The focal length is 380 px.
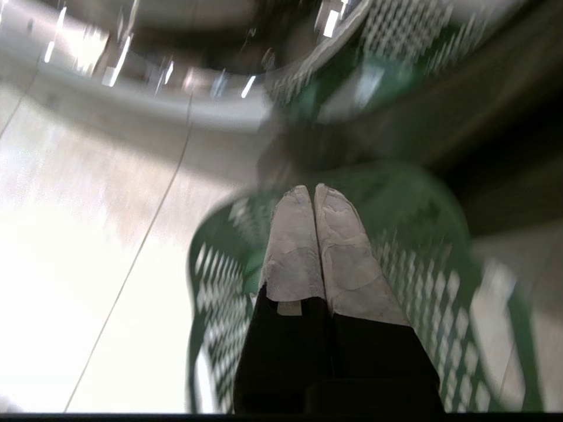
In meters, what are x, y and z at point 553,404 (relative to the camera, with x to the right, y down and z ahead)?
(0.480, 0.341, 0.657)

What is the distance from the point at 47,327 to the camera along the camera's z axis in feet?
2.16

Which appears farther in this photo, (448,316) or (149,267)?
(149,267)

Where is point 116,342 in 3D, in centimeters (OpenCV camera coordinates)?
(-28.7, 22.9, 65.8)

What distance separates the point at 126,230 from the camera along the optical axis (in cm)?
70.0

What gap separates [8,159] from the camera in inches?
28.49

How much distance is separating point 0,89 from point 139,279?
485mm

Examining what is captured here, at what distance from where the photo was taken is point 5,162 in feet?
2.37

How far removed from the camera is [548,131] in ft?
0.90

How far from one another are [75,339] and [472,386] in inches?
24.42

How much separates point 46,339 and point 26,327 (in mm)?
42

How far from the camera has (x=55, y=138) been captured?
28.93 inches

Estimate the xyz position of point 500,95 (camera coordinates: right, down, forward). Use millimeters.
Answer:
(132, -70, 226)

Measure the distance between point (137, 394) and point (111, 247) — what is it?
0.856 ft

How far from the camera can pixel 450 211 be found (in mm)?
390

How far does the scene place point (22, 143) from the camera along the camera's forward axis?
28.77 inches

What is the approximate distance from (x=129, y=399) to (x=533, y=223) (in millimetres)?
649

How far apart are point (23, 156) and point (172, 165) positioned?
11.51 inches

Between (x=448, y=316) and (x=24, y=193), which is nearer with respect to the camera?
(x=448, y=316)

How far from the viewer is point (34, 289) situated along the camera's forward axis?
2.206ft

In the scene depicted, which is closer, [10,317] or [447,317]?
[447,317]
